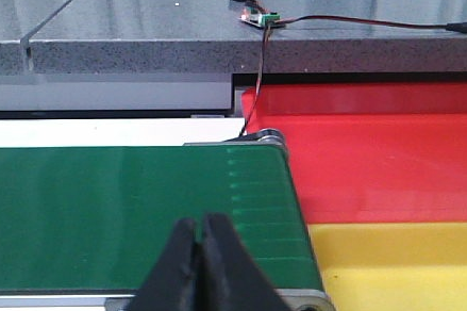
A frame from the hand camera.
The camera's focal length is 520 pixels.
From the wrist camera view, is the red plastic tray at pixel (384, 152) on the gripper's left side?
nope
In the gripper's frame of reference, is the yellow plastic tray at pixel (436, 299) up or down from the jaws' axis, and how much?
0.163 meters down
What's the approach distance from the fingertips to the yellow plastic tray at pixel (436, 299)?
0.184 meters
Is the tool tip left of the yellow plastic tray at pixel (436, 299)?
yep
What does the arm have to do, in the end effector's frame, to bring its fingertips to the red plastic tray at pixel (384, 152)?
0.181 meters right; 0.148 meters down; 0.379 meters forward
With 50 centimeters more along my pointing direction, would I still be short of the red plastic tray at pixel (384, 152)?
nope
